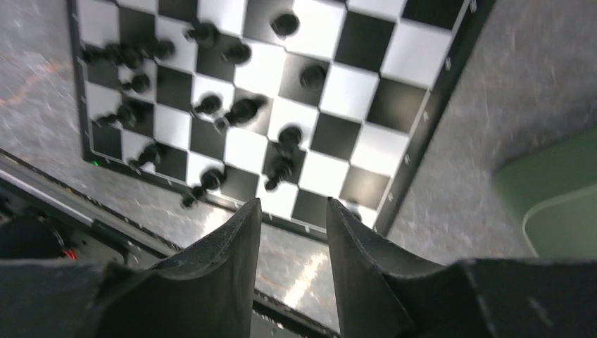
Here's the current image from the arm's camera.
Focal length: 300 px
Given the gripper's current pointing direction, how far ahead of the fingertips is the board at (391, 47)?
9.3 centimetres.
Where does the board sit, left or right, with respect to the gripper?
Right.
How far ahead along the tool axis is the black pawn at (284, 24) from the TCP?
10.7 centimetres.
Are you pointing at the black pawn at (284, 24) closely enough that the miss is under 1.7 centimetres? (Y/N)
N.
